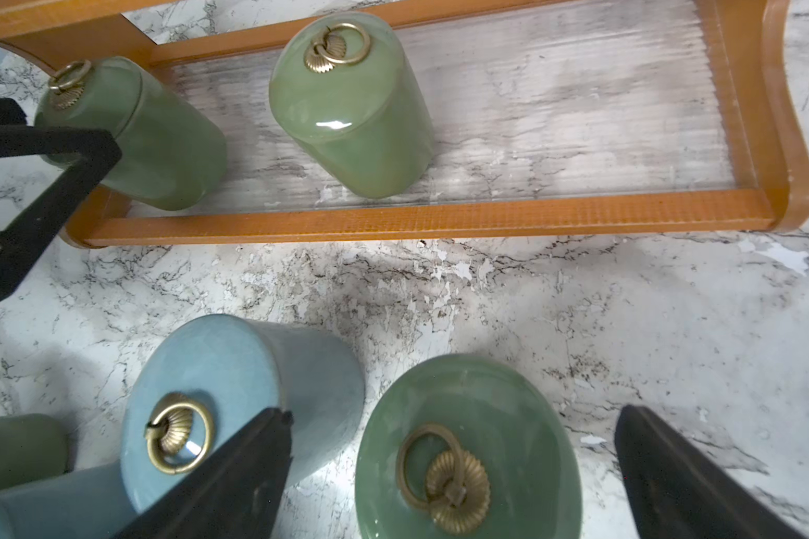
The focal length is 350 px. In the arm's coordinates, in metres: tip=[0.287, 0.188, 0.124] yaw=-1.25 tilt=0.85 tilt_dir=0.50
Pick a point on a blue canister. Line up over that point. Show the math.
Blue canister: at (228, 367)
Spot straight below the gripper: (460, 421)
Error right in the image ≈ -0.096 m
Error up in the image ≈ 0.016 m
Image right, in the arm's axes = (cos(yaw), sin(yaw)) = (cos(-1.25), sin(-1.25)) = (0.315, -0.949)
Image up, in the arm's axes = (-sin(yaw), cos(yaw)) = (0.949, 0.315)
Move = error right * image right + error up * image up = -0.096 * (0.315, -0.949) + 0.016 * (0.949, 0.315) = (-0.015, 0.096) m
New position = tip + move = (0.287, 0.188) + (-0.015, 0.096) = (0.272, 0.284) m
Length of the move = sqrt((-0.015)^2 + 0.096^2) = 0.097 m
Lined up to begin with (within 0.02 m)? 0.097 >= 0.02, so no
